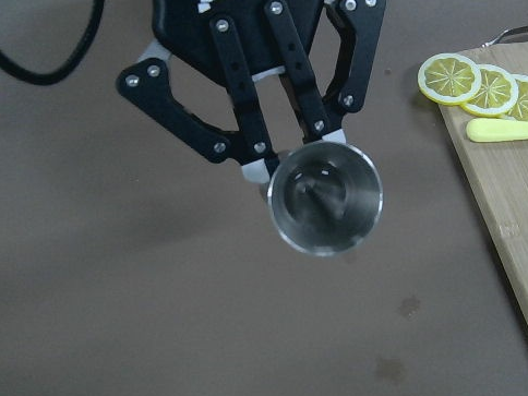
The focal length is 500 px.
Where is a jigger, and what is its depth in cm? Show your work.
Position in the image: (325, 201)
Endpoints: (273, 223), (377, 171)
Span in pixels = √((377 − 273)² + (223 − 171)²) = 116 px
True span ≈ 5.1 cm
Depth = focal length × true span ÷ span in pixels = 500 × 5.1 ÷ 116 = 22.0 cm
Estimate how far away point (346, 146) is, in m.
0.22
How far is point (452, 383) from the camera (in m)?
0.39
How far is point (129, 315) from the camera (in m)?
0.40
